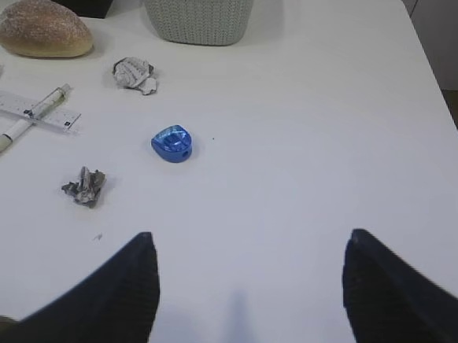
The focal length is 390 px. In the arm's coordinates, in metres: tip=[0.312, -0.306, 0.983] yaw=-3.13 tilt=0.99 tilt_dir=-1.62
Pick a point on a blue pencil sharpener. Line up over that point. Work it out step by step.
Blue pencil sharpener: at (171, 143)
Spot straight below the gripper: (222, 341)
Error right in the image ≈ -0.057 m
Error up in the image ≈ 0.191 m
Image right, in the arm's axes = (cos(yaw), sin(yaw)) = (cos(-3.13), sin(-3.13)) = (-1.000, -0.012)
Image up, in the arm's axes = (-sin(yaw), cos(yaw)) = (0.012, -1.000)
Move = error right * image right + error up * image up = -0.057 * (-1.000, -0.012) + 0.191 * (0.012, -1.000) = (0.059, -0.190) m
New position = tip + move = (0.312, -0.306) + (0.059, -0.190) = (0.371, -0.496) m
Length of the move = sqrt(0.059^2 + (-0.190)^2) = 0.199 m
Lined up to begin with (within 0.02 m)? 0.199 >= 0.02, so no
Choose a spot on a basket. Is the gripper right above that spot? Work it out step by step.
Basket: at (207, 16)
Spot straight below the gripper: (222, 341)
Error right in the image ≈ -0.028 m
Error up in the image ≈ 0.376 m
Image right, in the arm's axes = (cos(yaw), sin(yaw)) = (cos(-3.13), sin(-3.13)) = (-1.000, -0.012)
Image up, in the arm's axes = (-sin(yaw), cos(yaw)) = (0.012, -1.000)
Move = error right * image right + error up * image up = -0.028 * (-1.000, -0.012) + 0.376 * (0.012, -1.000) = (0.033, -0.376) m
New position = tip + move = (0.312, -0.306) + (0.033, -0.376) = (0.345, -0.682) m
Length of the move = sqrt(0.033^2 + (-0.376)^2) = 0.377 m
Lined up (within 0.02 m)? 0.377 >= 0.02, so no
